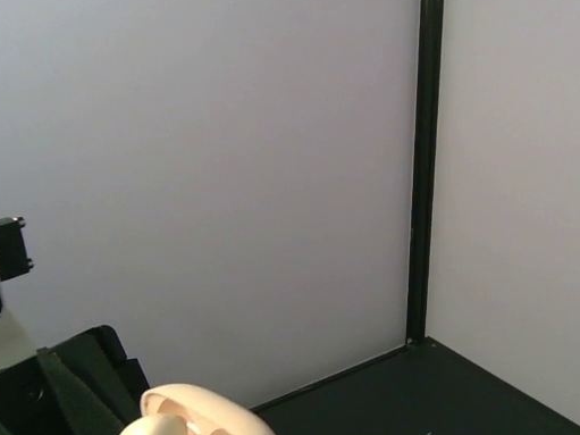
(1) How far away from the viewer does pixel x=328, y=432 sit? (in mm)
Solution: 713
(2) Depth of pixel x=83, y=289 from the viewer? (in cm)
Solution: 66.7
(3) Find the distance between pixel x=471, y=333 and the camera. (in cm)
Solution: 86.1
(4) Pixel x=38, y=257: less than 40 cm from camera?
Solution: nope
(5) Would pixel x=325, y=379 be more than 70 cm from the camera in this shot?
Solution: yep
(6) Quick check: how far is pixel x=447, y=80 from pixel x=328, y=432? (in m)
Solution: 0.603
